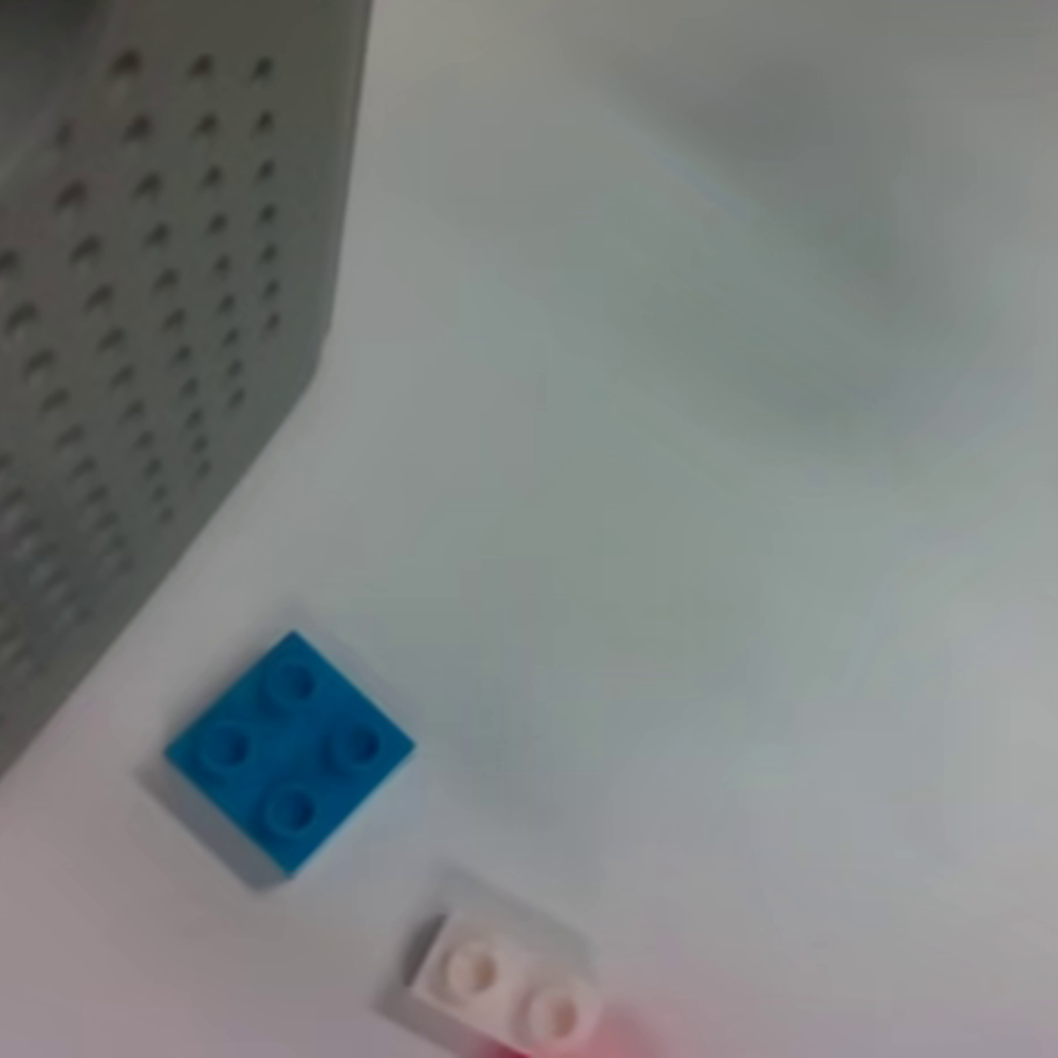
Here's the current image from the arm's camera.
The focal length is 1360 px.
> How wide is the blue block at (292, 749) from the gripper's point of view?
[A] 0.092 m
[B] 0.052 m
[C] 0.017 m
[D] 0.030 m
D
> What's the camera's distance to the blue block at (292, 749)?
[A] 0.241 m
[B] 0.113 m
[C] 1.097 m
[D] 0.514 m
A
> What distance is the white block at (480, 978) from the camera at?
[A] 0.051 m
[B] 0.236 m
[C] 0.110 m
B
